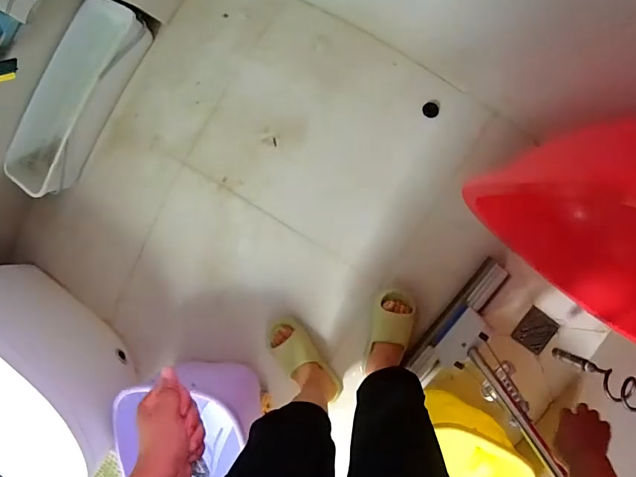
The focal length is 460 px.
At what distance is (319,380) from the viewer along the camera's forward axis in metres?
1.049

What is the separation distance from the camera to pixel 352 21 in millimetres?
1057

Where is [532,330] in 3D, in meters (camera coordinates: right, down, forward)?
(0.551, 0.221, 1.069)

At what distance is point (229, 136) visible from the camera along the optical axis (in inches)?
43.93

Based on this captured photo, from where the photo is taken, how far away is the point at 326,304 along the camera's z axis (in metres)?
1.119

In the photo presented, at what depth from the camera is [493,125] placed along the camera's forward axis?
1056mm

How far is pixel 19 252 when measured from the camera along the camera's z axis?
3.967 feet

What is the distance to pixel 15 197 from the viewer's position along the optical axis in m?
1.159

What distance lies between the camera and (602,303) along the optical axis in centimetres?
86.2

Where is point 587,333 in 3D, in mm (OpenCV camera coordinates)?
(695, 223, 1017)

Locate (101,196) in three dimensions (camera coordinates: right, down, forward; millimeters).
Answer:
(-592, -135, 1162)

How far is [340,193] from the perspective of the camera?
1.099 m
